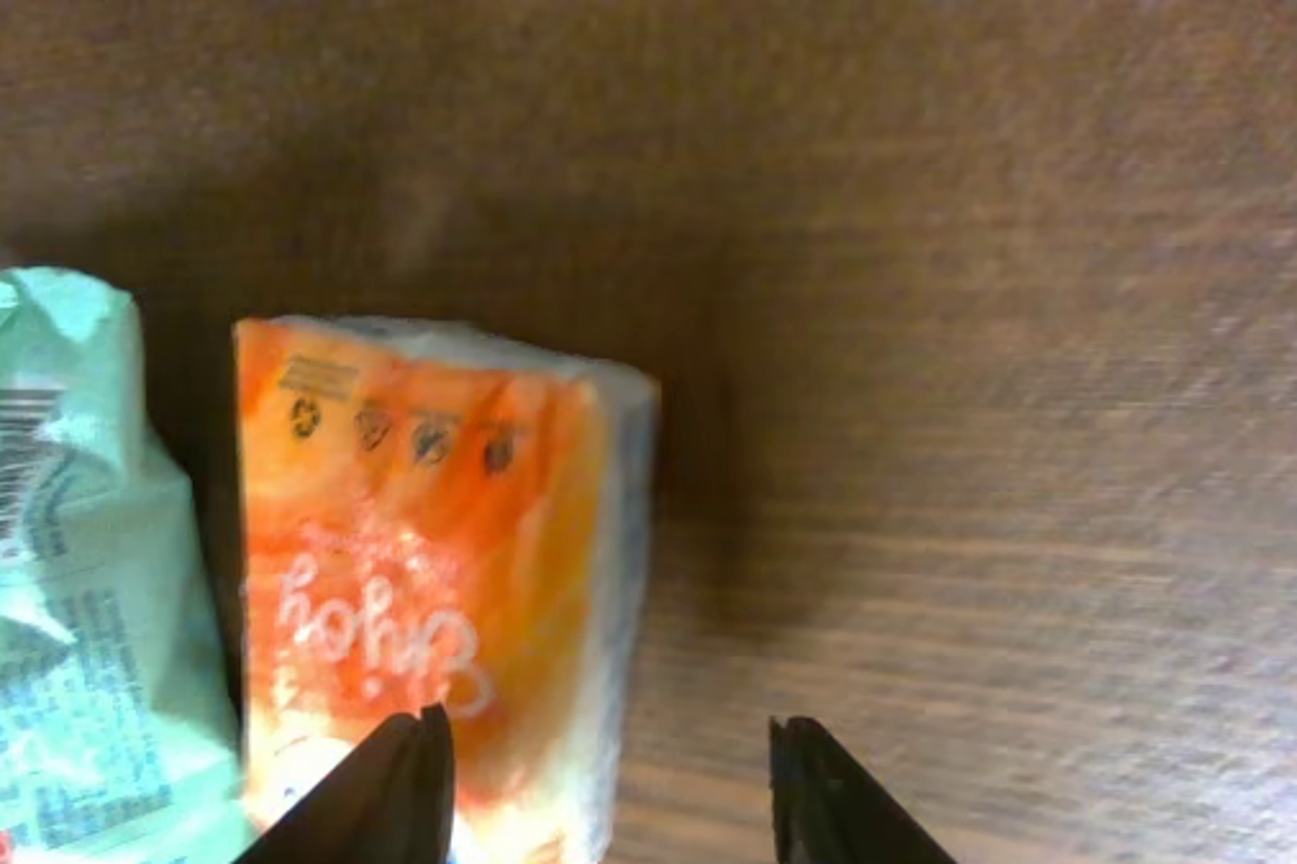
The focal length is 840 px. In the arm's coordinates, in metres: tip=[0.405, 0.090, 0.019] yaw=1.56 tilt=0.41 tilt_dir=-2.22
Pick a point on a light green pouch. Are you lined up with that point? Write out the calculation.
Light green pouch: at (8, 752)
Spot straight below the gripper: (611, 729)
Error right in the picture ~ -0.085 m
Error up in the picture ~ -0.012 m
Picture right, in the arm's axes = (cos(yaw), sin(yaw)) = (cos(1.56), sin(1.56)) = (0.011, 1.000)
Picture up, in the arm's axes = (-sin(yaw), cos(yaw)) = (-1.000, 0.011)
Move = error right * picture right + error up * picture up = -0.085 * (0.011, 1.000) + (-0.012) * (-1.000, 0.011) = (0.011, -0.085) m
Goal = tip + move = (0.405, 0.090) + (0.011, -0.085) = (0.416, 0.005) m
Distance to move = sqrt(0.011**2 + (-0.085)**2) = 0.086 m
Lined up (within 0.02 m)? 0.086 >= 0.02, so no
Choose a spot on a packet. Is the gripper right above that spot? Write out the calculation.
Packet: at (447, 447)
Spot straight below the gripper: (611, 729)
Error right in the picture ~ -0.016 m
Error up in the picture ~ 0.036 m
Picture right, in the arm's axes = (cos(yaw), sin(yaw)) = (cos(1.56), sin(1.56)) = (0.011, 1.000)
Picture up, in the arm's axes = (-sin(yaw), cos(yaw)) = (-1.000, 0.011)
Move = error right * picture right + error up * picture up = -0.016 * (0.011, 1.000) + 0.036 * (-1.000, 0.011) = (-0.036, -0.016) m
Goal = tip + move = (0.405, 0.090) + (-0.036, -0.016) = (0.369, 0.074) m
Distance to move = sqrt((-0.036)**2 + (-0.016)**2) = 0.039 m
Lined up (within 0.02 m)? 0.039 >= 0.02, so no
